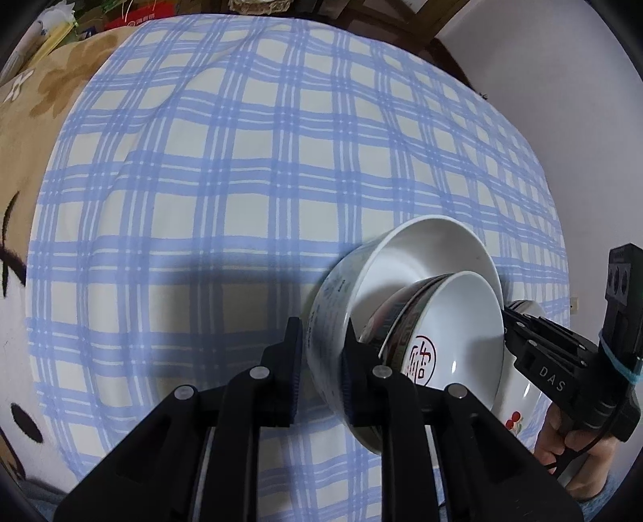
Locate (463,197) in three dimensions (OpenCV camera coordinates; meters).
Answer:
(0.151, -0.066, 0.219)

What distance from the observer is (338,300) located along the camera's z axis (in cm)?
10.7

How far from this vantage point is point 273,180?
6.37 inches

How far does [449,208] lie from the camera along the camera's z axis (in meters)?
0.208

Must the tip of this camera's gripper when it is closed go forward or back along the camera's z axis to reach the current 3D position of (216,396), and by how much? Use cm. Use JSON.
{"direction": "back", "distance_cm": 6.1}

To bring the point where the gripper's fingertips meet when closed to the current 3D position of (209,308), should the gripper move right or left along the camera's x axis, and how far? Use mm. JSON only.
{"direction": "left", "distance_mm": 64}

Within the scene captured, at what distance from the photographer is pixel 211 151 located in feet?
0.489

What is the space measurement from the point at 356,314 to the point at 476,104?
40.5 cm

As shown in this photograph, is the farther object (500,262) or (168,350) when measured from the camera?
(500,262)

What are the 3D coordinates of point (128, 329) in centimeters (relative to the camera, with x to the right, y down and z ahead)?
(-11.4, 4.0, 11.2)

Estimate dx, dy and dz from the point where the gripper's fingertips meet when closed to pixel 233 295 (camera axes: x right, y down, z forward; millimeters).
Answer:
(-50, -15, 10)

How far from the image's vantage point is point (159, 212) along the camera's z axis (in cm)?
12.9

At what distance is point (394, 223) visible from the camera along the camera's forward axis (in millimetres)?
186

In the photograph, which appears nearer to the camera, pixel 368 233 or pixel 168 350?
pixel 168 350

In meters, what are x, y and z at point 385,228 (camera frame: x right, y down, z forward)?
(0.051, -0.025, 0.182)

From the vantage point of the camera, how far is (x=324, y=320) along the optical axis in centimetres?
11.3

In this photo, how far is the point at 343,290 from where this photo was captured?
10.8 cm

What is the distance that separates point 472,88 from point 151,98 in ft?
6.092

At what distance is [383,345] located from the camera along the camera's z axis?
10.4cm

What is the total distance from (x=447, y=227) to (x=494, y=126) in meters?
0.344

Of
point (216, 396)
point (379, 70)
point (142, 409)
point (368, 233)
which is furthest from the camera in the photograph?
point (379, 70)

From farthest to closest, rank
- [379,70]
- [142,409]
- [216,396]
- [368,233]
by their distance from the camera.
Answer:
1. [379,70]
2. [368,233]
3. [142,409]
4. [216,396]

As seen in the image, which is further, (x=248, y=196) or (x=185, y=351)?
(x=248, y=196)

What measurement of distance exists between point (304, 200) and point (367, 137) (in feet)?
0.286

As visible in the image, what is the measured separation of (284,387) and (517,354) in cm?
15.0

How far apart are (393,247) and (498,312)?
90 millimetres

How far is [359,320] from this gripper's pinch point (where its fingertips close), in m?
0.040
